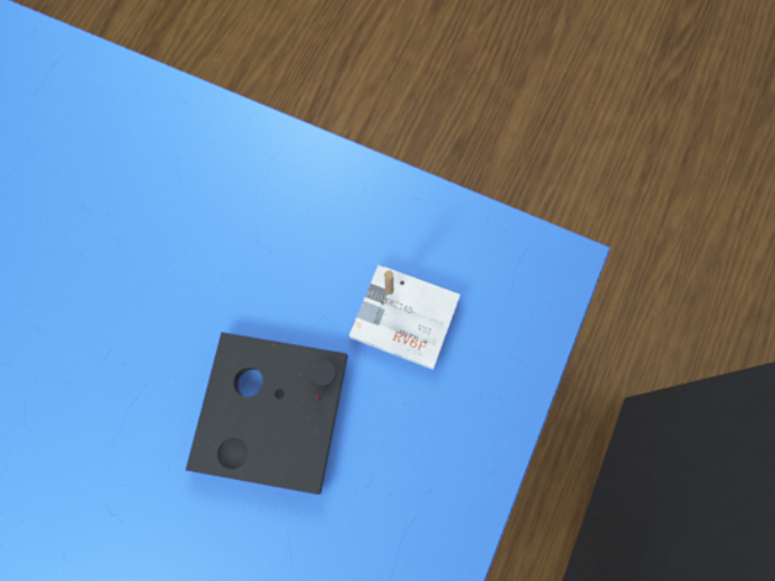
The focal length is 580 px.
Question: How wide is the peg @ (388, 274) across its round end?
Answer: 1 centimeter

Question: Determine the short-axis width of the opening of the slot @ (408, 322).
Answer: 3 centimeters

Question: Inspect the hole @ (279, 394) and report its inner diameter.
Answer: 1 centimeter

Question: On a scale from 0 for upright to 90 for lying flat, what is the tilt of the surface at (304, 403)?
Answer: 90°

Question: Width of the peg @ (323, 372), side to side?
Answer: 3 centimeters

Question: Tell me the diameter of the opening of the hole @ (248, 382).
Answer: 3 centimeters

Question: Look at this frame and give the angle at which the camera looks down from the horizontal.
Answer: 74°

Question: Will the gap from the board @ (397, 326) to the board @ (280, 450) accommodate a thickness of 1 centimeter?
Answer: yes

